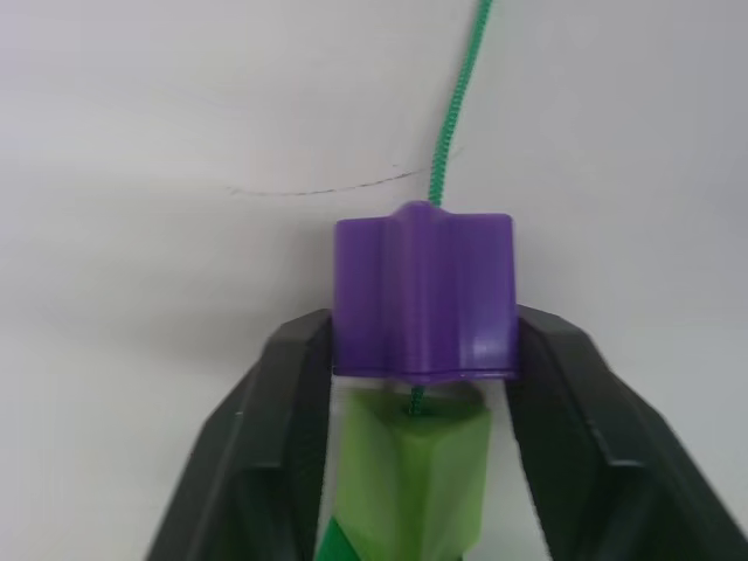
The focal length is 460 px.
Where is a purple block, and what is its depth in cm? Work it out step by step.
Pixel: (424, 314)
Edge pixels: (425, 202), (425, 383)
Span in the image = 383 − 202 = 181 px
Physical span ≈ 3.1 cm
Distance = focal length × physical span ÷ span in the image = 460 × 3.1 ÷ 181 = 7.9 cm
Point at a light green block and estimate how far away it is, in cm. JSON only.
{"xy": [411, 472], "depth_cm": 8.4}
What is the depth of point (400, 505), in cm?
8.4
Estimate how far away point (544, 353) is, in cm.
7.2
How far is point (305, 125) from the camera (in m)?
0.111
